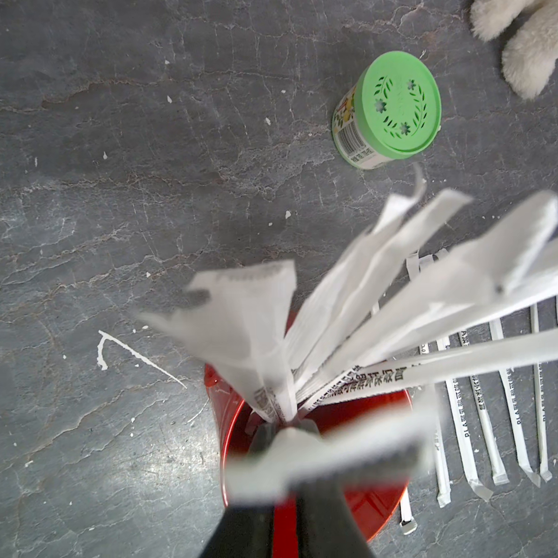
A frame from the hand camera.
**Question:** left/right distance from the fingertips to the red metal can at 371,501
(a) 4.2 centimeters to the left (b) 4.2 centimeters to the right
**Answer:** b

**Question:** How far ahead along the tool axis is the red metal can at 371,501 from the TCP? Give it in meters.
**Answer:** 0.025 meters.

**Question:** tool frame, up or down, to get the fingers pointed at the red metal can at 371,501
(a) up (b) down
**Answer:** b

